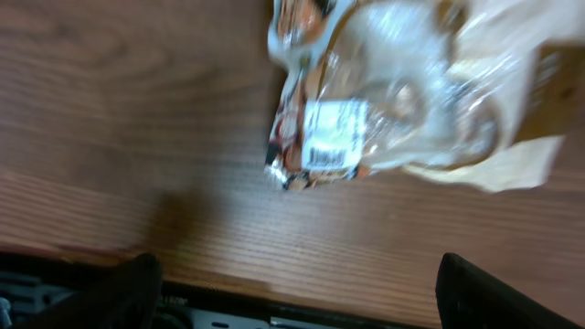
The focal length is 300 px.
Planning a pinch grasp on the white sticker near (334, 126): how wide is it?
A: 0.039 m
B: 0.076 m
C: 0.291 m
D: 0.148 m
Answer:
A
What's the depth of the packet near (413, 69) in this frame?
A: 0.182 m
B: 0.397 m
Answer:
A
